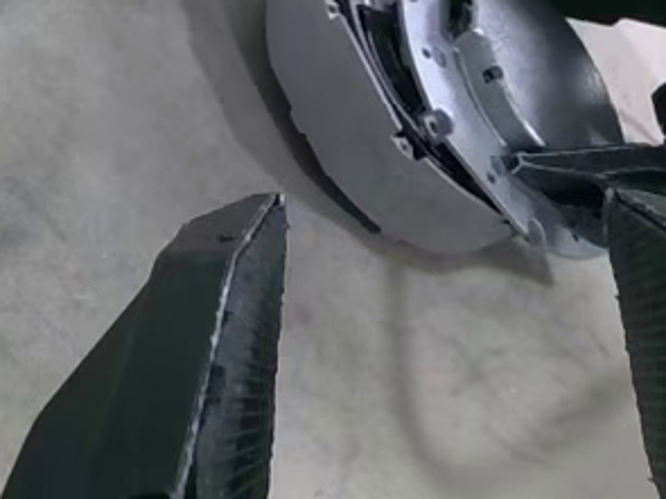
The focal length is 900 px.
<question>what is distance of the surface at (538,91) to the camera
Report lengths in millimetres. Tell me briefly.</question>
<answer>About 211 mm.</answer>
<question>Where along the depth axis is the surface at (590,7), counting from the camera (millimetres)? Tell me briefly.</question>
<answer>245 mm, roughly.</answer>
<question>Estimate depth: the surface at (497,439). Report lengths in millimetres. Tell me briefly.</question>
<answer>191 mm.</answer>
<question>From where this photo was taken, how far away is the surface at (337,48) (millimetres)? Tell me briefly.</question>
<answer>Close to 181 mm.</answer>
